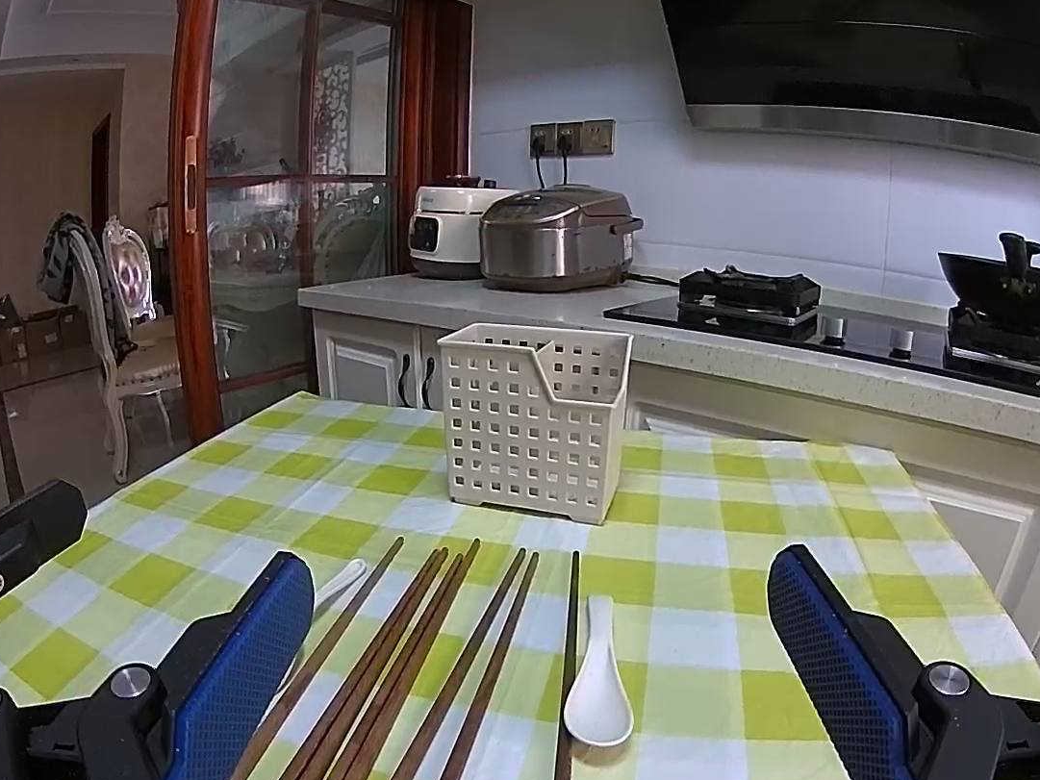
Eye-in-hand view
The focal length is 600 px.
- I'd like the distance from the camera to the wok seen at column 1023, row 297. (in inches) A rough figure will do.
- About 24 inches from the camera.
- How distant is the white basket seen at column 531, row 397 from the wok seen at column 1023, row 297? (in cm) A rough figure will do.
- It's about 71 centimeters.
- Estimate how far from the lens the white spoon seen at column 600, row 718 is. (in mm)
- Close to 273 millimeters.
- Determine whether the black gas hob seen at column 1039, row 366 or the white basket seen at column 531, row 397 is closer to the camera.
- I'd say the white basket.
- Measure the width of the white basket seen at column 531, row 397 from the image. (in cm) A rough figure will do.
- That'd be about 15 centimeters.
